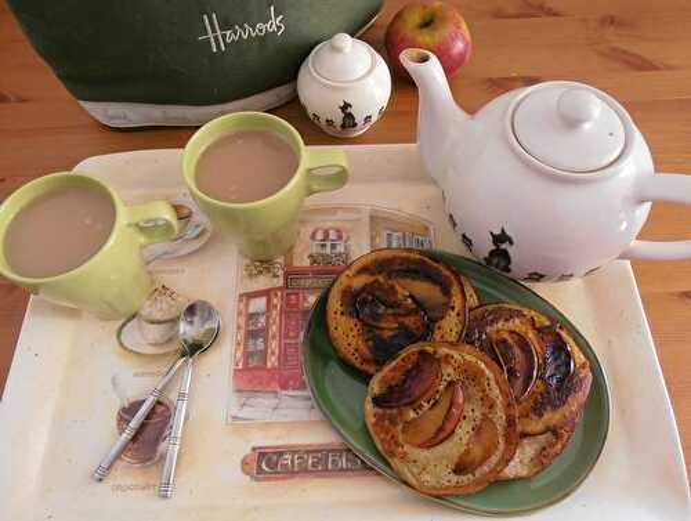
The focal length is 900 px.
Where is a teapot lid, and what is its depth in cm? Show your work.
Location: (568, 127)
Endpoints: (514, 111), (623, 144)
Span in pixels = sqrt((623 - 514)**2 + (144 - 111)**2) = 114 px
True span ~ 7.2 cm
Depth = focal length * true span / span in pixels = 900 * 7.2 / 114 = 56.8 cm
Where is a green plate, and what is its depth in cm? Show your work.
Location: (498, 495)
Endpoints: (304, 357), (603, 445)
Span in pixels = sqrt((603 - 304)**2 + (445 - 357)**2) = 312 px
True span ~ 21.2 cm
Depth = focal length * true span / span in pixels = 900 * 21.2 / 312 = 61.2 cm
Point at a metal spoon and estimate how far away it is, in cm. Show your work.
Location: (195, 344)
Endpoints: (162, 496), (203, 301)
Span in pixels = sqrt((203 - 162)**2 + (496 - 301)**2) = 199 px
True span ~ 14.6 cm
Depth = focal length * true span / span in pixels = 900 * 14.6 / 199 = 66.0 cm
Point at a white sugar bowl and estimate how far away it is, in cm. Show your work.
Location: (344, 86)
Endpoints: (342, 33), (346, 136)
Span in pixels = sqrt((346 - 342)**2 + (136 - 33)**2) = 103 px
True span ~ 8.2 cm
Depth = focal length * true span / span in pixels = 900 * 8.2 / 103 = 71.7 cm
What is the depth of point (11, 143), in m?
0.792
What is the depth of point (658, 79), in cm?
81.2
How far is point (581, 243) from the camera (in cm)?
59.5
